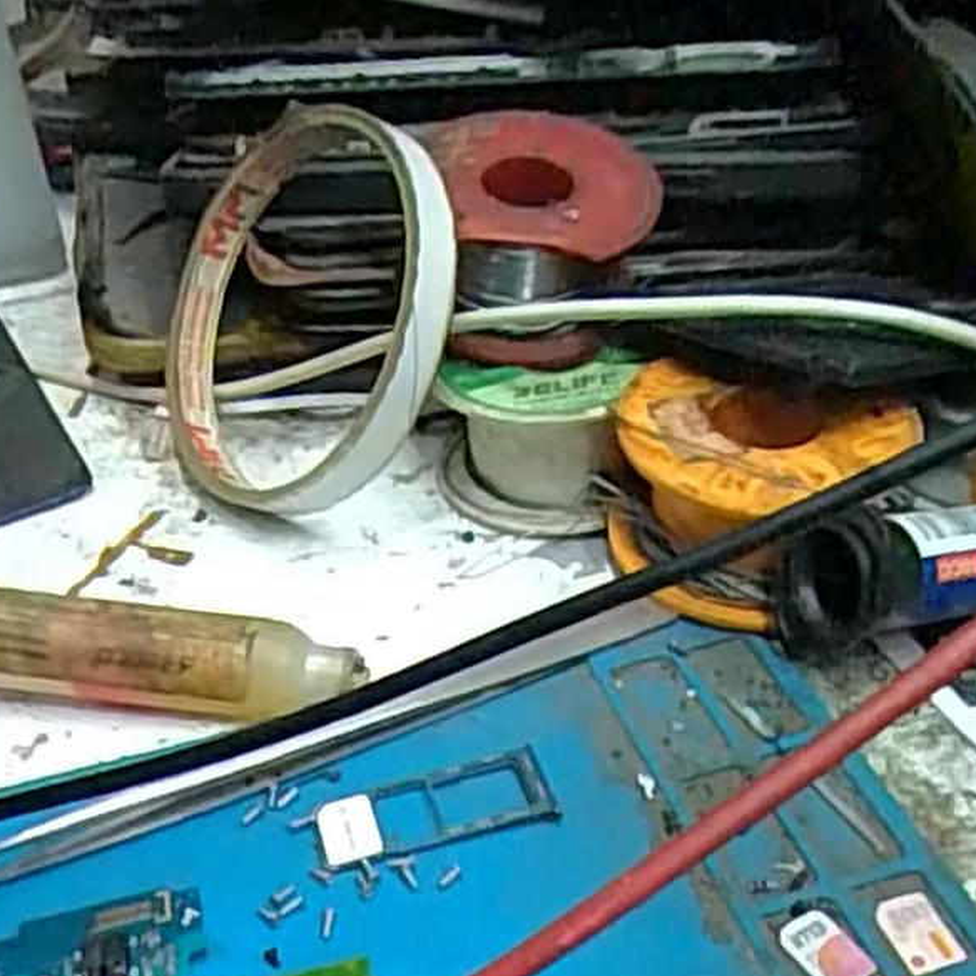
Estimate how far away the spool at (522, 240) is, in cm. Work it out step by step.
Endpoints: (540, 112), (542, 370)
Real span ≈ 5.3 cm
Apparent span = √((542 − 540)² + (370 − 112)²) = 258 px
Focal length ≈ 1230 px
Distance = focal length × real span / apparent span = 1230 × 5.3 / 258 = 25.3 cm
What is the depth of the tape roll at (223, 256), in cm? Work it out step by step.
Endpoints: (375, 116), (243, 509)
Real span ≈ 8.7 cm
Apparent span = √((375 − 243)² + (509 − 116)²) = 415 px
Distance = focal length × real span / apparent span = 1230 × 8.7 / 415 = 25.8 cm
